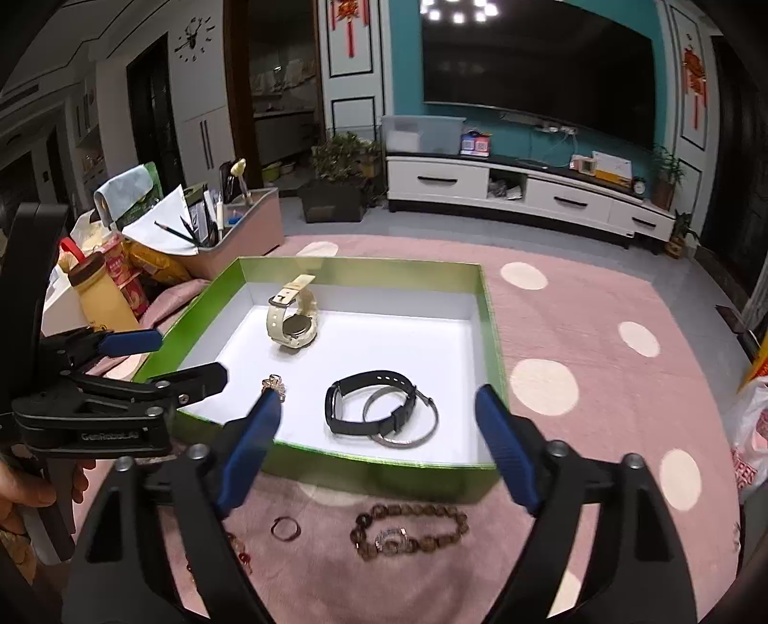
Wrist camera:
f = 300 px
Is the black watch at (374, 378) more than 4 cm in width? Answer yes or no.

Yes.

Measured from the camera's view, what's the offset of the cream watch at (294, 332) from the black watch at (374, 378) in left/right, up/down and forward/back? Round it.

8 cm left / 3 cm up / 5 cm forward.

